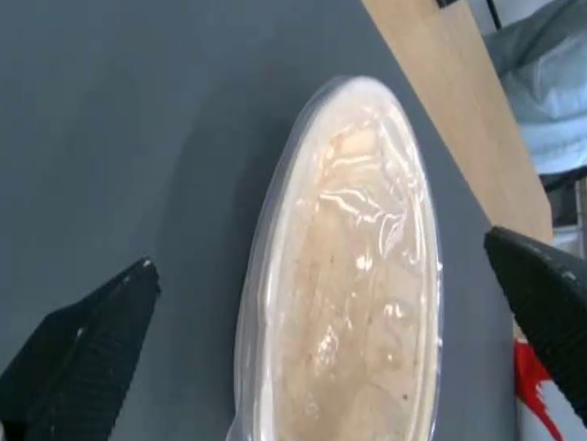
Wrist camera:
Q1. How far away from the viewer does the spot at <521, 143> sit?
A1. Close to 87 centimetres.

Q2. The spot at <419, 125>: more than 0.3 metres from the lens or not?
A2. yes

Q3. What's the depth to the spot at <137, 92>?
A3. Roughly 20 centimetres from the viewpoint.

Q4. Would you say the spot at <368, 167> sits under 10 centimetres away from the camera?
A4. no

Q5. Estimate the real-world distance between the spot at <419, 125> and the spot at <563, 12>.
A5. Close to 98 centimetres.

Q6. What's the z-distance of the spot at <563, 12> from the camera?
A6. Depth: 113 centimetres.

